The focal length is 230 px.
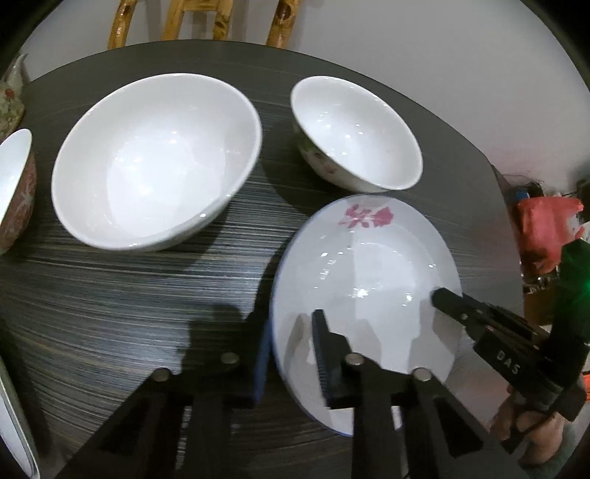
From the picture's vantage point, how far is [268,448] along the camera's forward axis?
0.419 feet

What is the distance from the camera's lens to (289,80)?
0.229 metres

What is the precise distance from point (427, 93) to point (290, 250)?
461 millimetres

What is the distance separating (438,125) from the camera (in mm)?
347

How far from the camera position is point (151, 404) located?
4.9cm

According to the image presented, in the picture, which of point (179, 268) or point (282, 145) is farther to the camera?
point (282, 145)

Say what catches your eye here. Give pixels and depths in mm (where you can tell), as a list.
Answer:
- larger plain white bowl [154,162]: 143 mm
- rose-painted bowl [353,133]: 202 mm
- red bag [545,228]
- white plate [368,276]: 169 mm

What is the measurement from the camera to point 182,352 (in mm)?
131

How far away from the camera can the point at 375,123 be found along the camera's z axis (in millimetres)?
195

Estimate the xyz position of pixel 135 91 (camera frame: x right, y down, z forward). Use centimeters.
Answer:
(-11.0, -11.5, 9.9)

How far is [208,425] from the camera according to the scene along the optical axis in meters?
0.046

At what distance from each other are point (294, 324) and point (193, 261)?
0.081 m

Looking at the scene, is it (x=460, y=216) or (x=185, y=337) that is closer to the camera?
(x=185, y=337)

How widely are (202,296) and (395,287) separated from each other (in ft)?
0.497

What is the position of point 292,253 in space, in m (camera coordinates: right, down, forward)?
(0.000, -0.001, 0.135)

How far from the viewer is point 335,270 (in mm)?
159

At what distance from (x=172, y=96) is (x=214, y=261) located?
0.134 meters

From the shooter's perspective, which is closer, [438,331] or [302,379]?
[302,379]
